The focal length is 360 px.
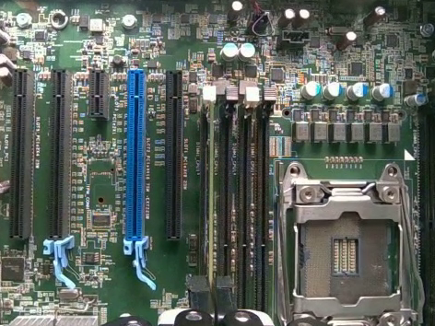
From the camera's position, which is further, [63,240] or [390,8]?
[390,8]

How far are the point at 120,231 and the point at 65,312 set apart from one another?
0.053 meters

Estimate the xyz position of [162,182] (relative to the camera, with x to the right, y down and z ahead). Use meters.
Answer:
(-0.031, 0.011, 0.201)

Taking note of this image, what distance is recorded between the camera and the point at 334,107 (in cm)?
21.0

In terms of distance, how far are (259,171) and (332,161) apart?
0.141ft

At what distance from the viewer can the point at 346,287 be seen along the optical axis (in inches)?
8.20

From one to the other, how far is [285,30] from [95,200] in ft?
0.469

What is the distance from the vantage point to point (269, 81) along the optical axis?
0.679ft

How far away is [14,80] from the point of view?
18.4 cm

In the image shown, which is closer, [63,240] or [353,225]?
[63,240]

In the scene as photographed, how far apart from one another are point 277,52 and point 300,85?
23 mm

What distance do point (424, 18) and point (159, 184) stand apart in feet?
0.598

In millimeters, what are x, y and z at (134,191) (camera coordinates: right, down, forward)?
(-44, 15, 194)

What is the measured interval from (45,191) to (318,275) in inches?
6.21

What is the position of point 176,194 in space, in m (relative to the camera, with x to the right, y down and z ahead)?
(-0.023, 0.017, 0.198)

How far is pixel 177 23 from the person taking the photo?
201 millimetres

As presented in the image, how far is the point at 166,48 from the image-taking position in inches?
7.91

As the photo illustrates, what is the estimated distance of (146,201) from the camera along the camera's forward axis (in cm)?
20.0

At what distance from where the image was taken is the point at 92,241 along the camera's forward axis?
0.645ft

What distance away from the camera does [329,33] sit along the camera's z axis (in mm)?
210

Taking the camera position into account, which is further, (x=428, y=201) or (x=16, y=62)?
(x=428, y=201)
